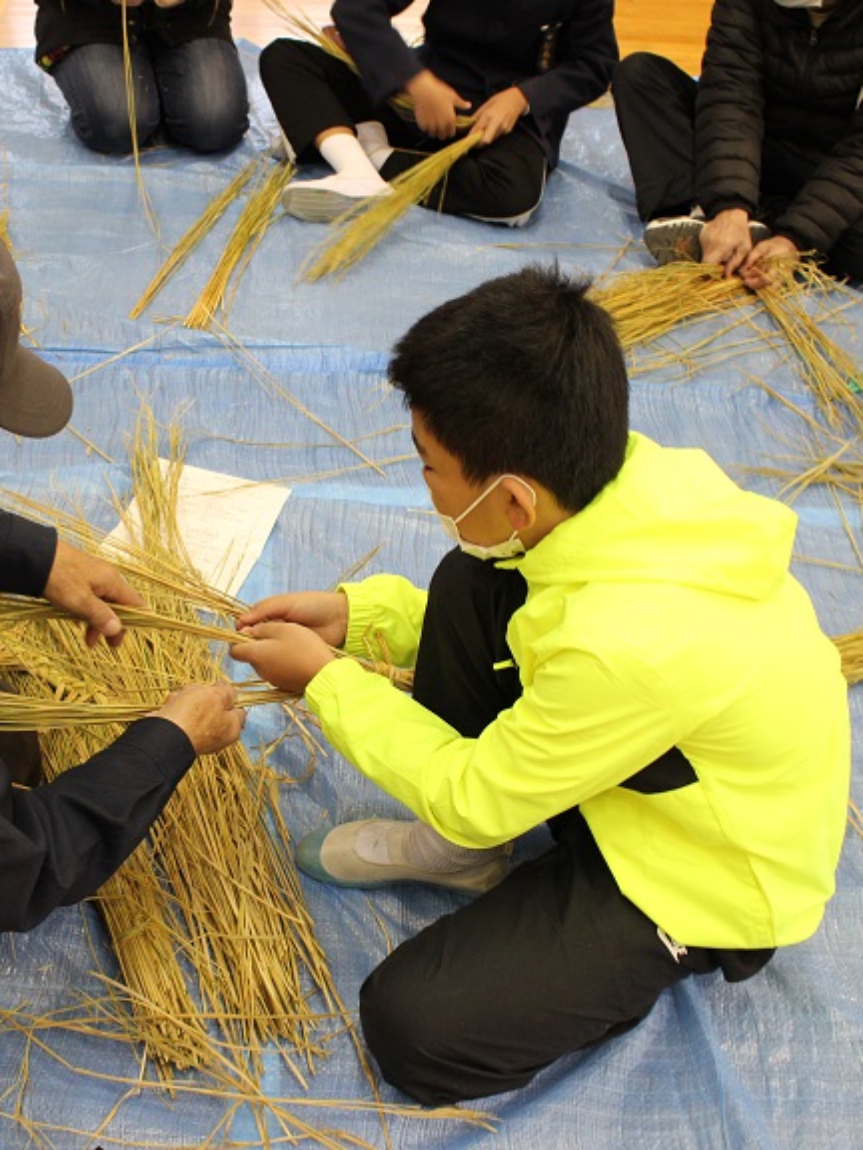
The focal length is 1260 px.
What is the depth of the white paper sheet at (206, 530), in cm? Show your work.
Edges: (129, 503), (257, 562)
Physical span ≈ 25.0 cm
Apparent span = √((257 − 129)² + (562 − 503)²) = 141 px
Depth = focal length × physical span / apparent span = 1260 × 25.0 / 141 = 223.4 cm
